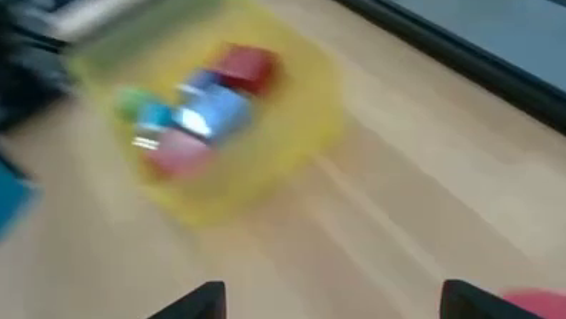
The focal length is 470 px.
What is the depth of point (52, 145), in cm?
50.8
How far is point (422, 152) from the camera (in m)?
0.384
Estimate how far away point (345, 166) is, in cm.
39.5
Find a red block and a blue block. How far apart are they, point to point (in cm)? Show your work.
Red block: pixel (245, 67), depth ≈ 45.7 cm
Blue block: pixel (213, 116), depth ≈ 42.4 cm
Difference in the image plane ≈ 6.1 cm
Depth difference = 45.7 - 42.4 = 3.3 cm
Distance = √(difference in the image plane² + depth difference²) = √(6.1² + 3.3²) = 6.9 cm
